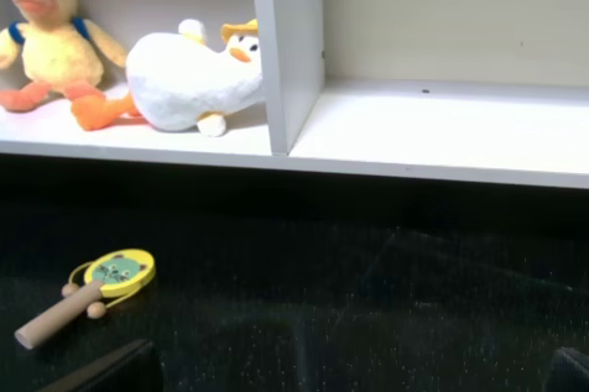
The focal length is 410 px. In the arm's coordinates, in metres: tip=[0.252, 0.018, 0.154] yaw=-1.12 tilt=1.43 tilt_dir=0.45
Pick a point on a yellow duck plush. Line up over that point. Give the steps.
Yellow duck plush: at (47, 51)
Spot straight below the gripper: below the image
Offset right in the image ≈ -0.294 m
Offset up in the image ≈ 0.330 m
Image right, in the arm's axes = (cos(yaw), sin(yaw)) = (cos(-1.12), sin(-1.12)) = (0.436, -0.900)
Image up, in the arm's axes = (-sin(yaw), cos(yaw)) = (0.900, 0.436)
Move = offset right * image right + offset up * image up = -0.294 * (0.436, -0.900) + 0.330 * (0.900, 0.436) = (0.169, 0.408) m
Goal = tip + move = (0.252, 0.018) + (0.169, 0.408) = (0.421, 0.426) m
Length of the move = sqrt(0.169^2 + 0.408^2) = 0.442 m
Already lined up (within 0.02 m)? 0.442 >= 0.02, so no
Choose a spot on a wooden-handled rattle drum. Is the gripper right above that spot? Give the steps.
Wooden-handled rattle drum: at (90, 291)
Spot straight below the gripper: below the image
Offset right in the image ≈ -0.201 m
Offset up in the image ≈ 0.145 m
Image right, in the arm's axes = (cos(yaw), sin(yaw)) = (cos(-1.12), sin(-1.12)) = (0.436, -0.900)
Image up, in the arm's axes = (-sin(yaw), cos(yaw)) = (0.900, 0.436)
Move = offset right * image right + offset up * image up = -0.201 * (0.436, -0.900) + 0.145 * (0.900, 0.436) = (0.043, 0.244) m
Goal = tip + move = (0.252, 0.018) + (0.043, 0.244) = (0.295, 0.262) m
Length of the move = sqrt(0.043^2 + 0.244^2) = 0.248 m
Lined up (within 0.02 m)? 0.248 >= 0.02, so no
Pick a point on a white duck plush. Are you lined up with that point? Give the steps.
White duck plush: at (189, 79)
Spot straight below the gripper: below the image
Offset right in the image ≈ -0.131 m
Offset up in the image ≈ 0.248 m
Image right, in the arm's axes = (cos(yaw), sin(yaw)) = (cos(-1.12), sin(-1.12)) = (0.436, -0.900)
Image up, in the arm's axes = (-sin(yaw), cos(yaw)) = (0.900, 0.436)
Move = offset right * image right + offset up * image up = -0.131 * (0.436, -0.900) + 0.248 * (0.900, 0.436) = (0.166, 0.226) m
Goal = tip + move = (0.252, 0.018) + (0.166, 0.226) = (0.418, 0.244) m
Length of the move = sqrt(0.166^2 + 0.226^2) = 0.280 m
Lined up (within 0.02 m)? 0.280 >= 0.02, so no
